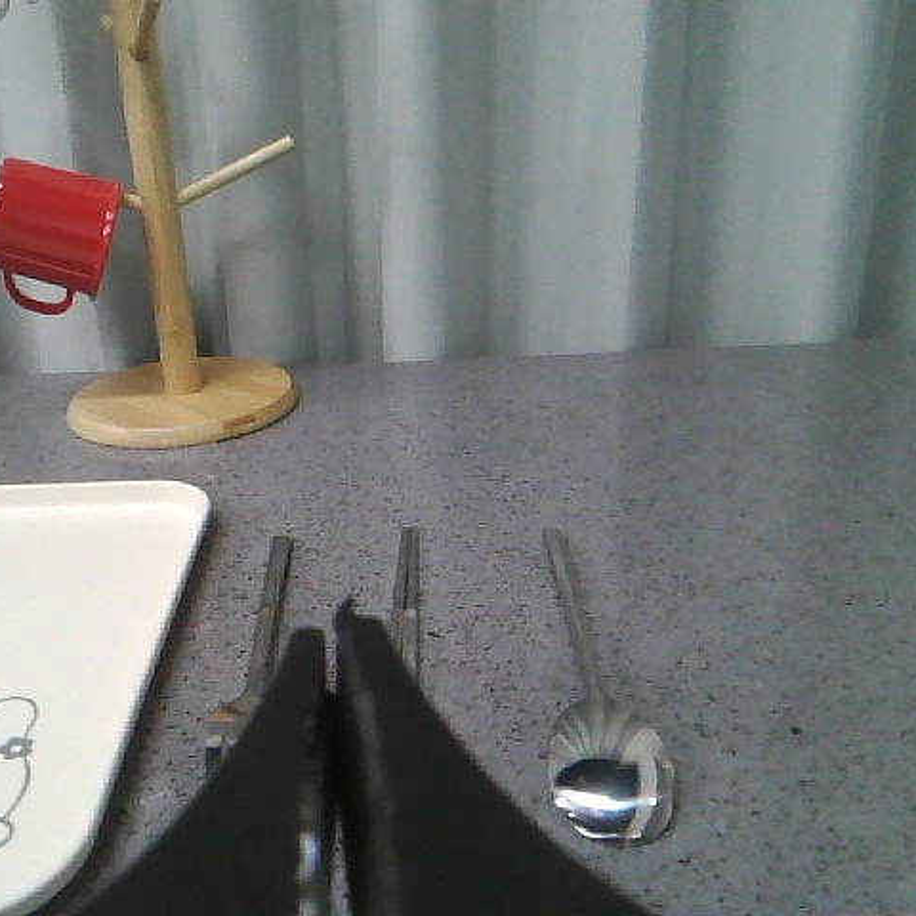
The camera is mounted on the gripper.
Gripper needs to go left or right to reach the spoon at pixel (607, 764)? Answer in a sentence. With the gripper as reference, the spoon at pixel (607, 764) sits to the right.
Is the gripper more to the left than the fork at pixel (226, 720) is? No.
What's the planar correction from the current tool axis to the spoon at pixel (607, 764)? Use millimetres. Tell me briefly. The gripper should go 83 mm right and 123 mm down.
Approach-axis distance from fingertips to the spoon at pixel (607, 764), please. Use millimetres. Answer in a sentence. In the pointing direction, the distance still to close between the jaws and the spoon at pixel (607, 764) is 137 mm.
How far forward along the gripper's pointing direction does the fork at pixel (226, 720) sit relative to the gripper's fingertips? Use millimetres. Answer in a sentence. Counting only the direction the gripper points, the fork at pixel (226, 720) is ahead of the jaw tips by 153 mm.
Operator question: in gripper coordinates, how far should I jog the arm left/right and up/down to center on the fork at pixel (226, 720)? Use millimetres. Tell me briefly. It's 34 mm left and 121 mm down.
